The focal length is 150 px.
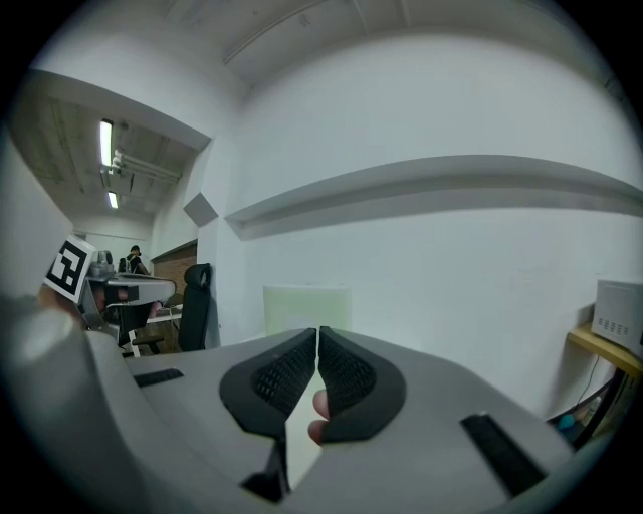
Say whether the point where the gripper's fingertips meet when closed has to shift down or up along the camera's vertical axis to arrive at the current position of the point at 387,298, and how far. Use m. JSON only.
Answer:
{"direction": "down", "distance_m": 0.135}

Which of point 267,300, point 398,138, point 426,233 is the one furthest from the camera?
point 426,233

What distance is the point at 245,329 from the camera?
98.2 centimetres

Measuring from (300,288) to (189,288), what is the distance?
3.482ft

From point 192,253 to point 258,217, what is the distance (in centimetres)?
144.6

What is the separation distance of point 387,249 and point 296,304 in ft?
1.457

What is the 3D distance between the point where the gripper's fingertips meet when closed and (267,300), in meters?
0.337

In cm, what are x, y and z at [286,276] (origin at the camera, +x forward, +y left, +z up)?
(83.8, 19.7, -12.9)

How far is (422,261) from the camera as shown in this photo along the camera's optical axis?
0.541 meters

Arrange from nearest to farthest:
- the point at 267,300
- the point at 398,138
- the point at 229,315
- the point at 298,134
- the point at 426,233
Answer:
the point at 267,300 < the point at 398,138 < the point at 426,233 < the point at 298,134 < the point at 229,315

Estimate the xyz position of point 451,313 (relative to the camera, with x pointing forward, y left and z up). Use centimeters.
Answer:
(46.7, -51.0, -23.6)

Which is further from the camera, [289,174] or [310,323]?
[289,174]

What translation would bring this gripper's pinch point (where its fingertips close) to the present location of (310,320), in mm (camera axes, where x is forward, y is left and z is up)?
(229, 18, -103)

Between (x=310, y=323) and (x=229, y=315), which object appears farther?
(x=229, y=315)

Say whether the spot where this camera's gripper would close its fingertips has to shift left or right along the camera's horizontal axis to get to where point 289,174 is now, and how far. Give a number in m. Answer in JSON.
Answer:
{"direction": "left", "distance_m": 0.146}

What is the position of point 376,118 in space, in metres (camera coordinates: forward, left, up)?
(0.489, -0.227, 0.563)

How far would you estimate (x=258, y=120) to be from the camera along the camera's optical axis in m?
0.899

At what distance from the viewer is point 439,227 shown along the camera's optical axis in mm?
517

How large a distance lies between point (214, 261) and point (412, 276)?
3.721ft

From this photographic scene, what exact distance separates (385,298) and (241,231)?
1.052 m

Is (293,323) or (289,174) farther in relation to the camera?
(289,174)

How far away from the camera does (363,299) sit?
2.095ft

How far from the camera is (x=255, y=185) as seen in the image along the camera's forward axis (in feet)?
2.575

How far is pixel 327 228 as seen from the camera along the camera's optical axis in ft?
2.447

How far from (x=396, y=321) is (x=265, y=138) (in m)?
1.258

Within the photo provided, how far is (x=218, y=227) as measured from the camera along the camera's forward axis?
0.910 meters

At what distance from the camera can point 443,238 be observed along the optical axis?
507mm
